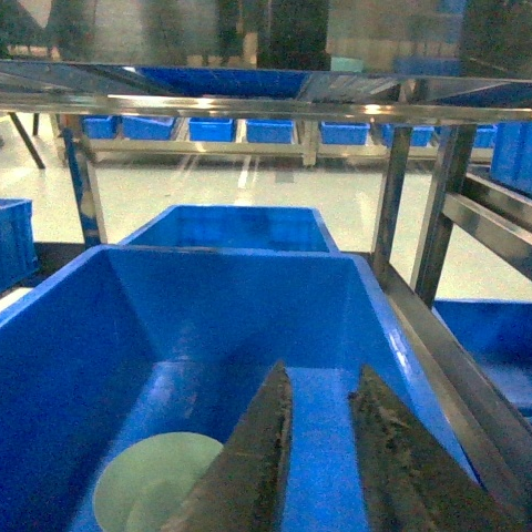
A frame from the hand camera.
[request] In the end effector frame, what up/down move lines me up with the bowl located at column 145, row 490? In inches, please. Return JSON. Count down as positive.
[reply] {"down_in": 12.5}
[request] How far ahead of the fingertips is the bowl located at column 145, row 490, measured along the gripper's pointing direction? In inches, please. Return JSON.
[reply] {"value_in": 7.0}
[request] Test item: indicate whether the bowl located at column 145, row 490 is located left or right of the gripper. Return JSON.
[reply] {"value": "left"}
